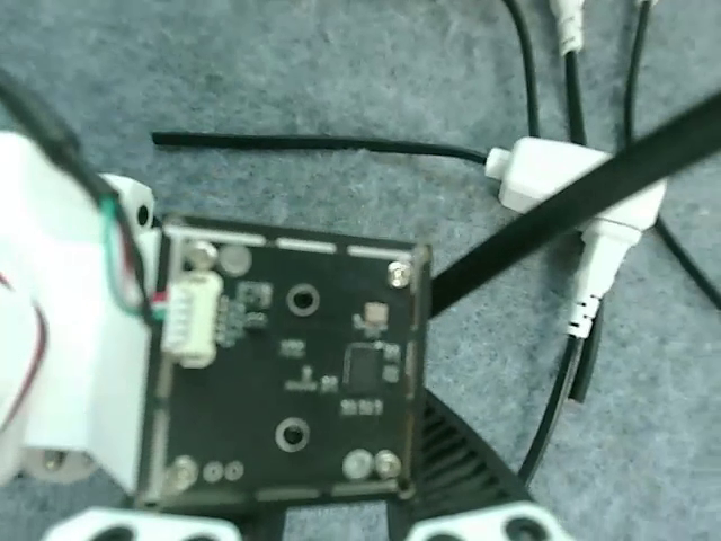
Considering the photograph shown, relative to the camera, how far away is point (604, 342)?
18.1cm

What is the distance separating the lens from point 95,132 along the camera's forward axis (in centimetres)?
20.3

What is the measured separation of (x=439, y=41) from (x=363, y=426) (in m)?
0.168

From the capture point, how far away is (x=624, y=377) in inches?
7.06

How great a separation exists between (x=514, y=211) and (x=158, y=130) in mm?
142

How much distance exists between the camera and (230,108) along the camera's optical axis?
0.202m

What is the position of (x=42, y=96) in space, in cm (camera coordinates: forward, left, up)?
(20.6, 13.4, 7.1)

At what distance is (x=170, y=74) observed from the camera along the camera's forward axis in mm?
205

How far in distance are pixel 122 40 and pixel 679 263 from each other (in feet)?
0.766

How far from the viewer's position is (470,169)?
19.3 cm

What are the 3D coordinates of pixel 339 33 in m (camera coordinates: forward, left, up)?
(0.204, 0.013, 0.095)

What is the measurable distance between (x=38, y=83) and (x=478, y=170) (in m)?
0.181

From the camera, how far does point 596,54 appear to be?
0.198 m

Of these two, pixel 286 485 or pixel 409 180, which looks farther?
pixel 409 180

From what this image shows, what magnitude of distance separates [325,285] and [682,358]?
155 mm

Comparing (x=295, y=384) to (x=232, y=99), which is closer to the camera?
(x=295, y=384)

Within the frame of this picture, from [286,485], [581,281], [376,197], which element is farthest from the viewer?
[376,197]

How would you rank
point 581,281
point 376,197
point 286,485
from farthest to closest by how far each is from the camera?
point 376,197, point 581,281, point 286,485

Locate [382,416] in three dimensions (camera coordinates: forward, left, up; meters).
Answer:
(0.085, -0.002, -0.024)

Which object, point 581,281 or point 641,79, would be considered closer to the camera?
point 581,281

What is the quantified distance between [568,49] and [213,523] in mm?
189

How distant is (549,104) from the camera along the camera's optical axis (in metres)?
0.196

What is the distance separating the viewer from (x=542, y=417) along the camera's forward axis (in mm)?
179
